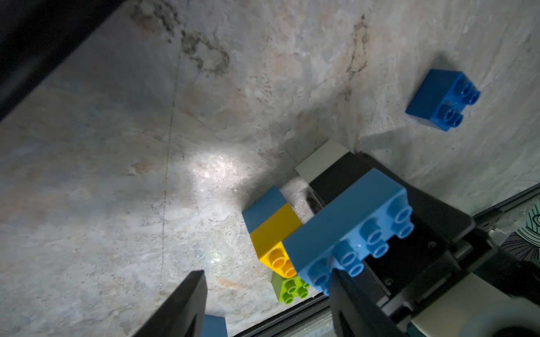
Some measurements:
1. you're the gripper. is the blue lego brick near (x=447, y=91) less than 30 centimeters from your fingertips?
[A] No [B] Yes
[B] Yes
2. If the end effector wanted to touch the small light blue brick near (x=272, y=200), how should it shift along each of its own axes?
0.4 centimeters right, 1.4 centimeters up and 4.3 centimeters forward
